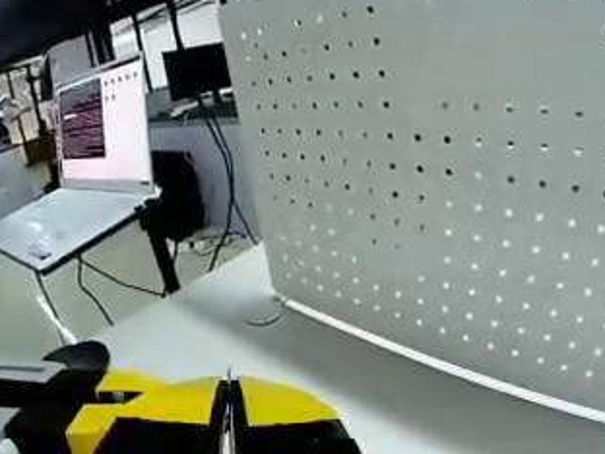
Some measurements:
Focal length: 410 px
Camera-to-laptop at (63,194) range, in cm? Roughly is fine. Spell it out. seventy-seven centimetres
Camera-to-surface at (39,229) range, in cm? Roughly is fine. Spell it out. sixty-one centimetres
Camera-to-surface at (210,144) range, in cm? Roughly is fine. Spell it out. two hundred thirty-eight centimetres
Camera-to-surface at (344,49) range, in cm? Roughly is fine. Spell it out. thirty-two centimetres
